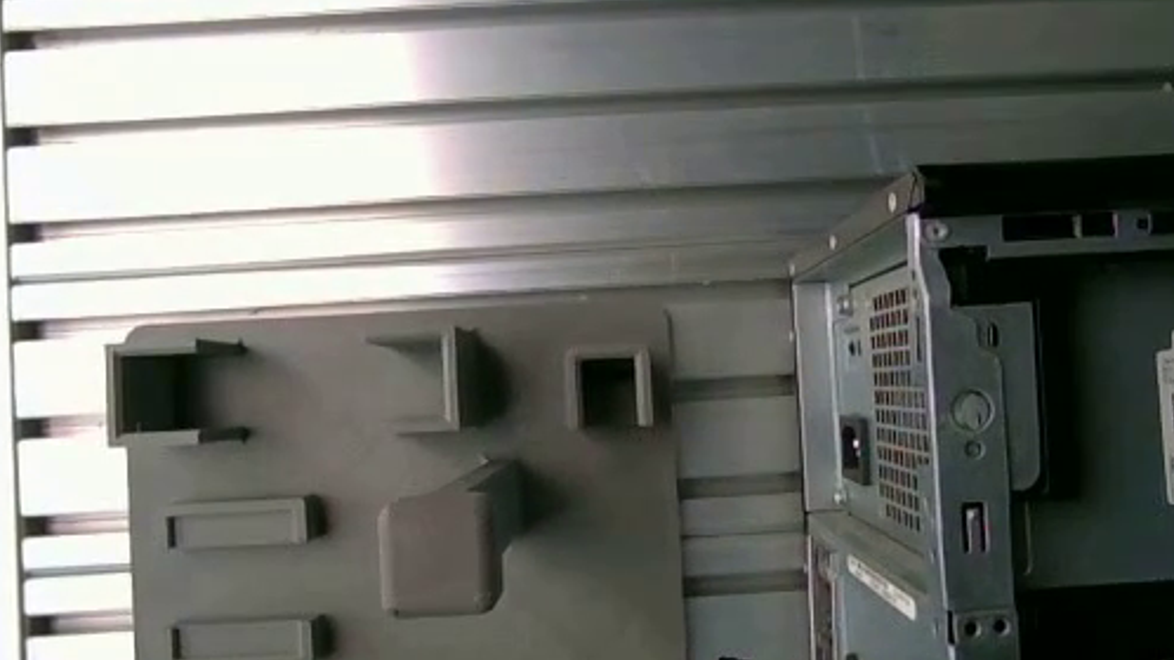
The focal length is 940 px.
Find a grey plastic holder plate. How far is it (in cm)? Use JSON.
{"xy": [588, 616], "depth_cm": 37.3}
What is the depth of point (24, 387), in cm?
37.8
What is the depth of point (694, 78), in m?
0.385
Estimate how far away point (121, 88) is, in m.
0.382
